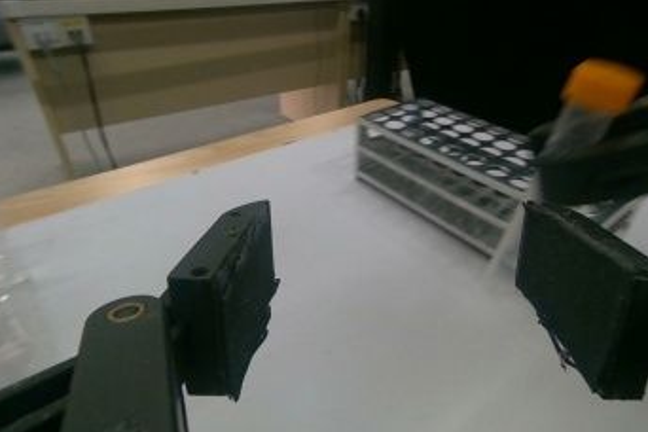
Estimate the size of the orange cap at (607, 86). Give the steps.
True size ~ 2.2 cm
Edge pixels: (571, 75), (636, 95)
Size in the image = sqrt((636 - 571)**2 + (95 - 75)**2) = 68 px
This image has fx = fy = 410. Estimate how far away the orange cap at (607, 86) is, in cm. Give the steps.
Distance = focal length * true size / size in the image = 410 * 2.2 / 68 = 13.3 cm
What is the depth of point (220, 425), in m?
0.226
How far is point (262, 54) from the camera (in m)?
1.581
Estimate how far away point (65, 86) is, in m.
1.270
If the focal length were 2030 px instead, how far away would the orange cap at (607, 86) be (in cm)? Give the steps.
Distance = focal length * true size / size in the image = 2030 * 2.2 / 68 = 65.7 cm
